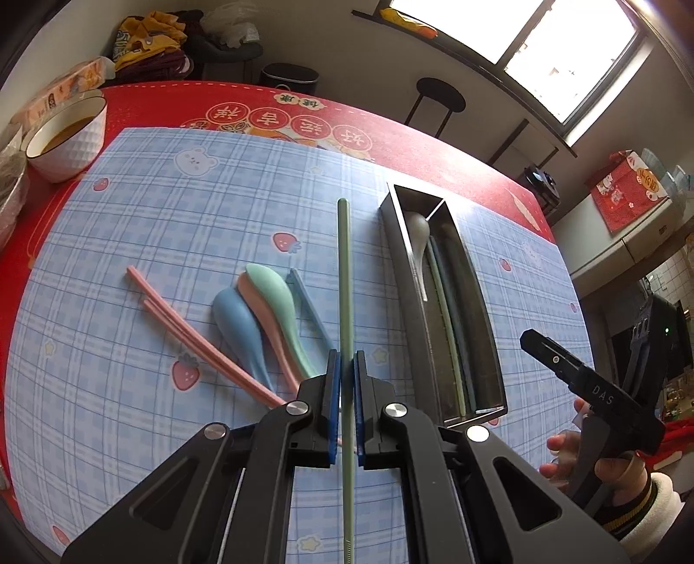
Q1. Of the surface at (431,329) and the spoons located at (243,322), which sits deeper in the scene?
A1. surface at (431,329)

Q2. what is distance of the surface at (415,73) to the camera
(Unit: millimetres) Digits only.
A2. 873

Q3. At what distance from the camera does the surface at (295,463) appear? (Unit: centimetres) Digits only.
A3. 6.6

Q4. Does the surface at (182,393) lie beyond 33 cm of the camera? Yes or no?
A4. No

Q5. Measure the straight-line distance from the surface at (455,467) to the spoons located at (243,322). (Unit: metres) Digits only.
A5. 0.176

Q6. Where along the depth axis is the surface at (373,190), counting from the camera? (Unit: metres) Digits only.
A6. 0.350

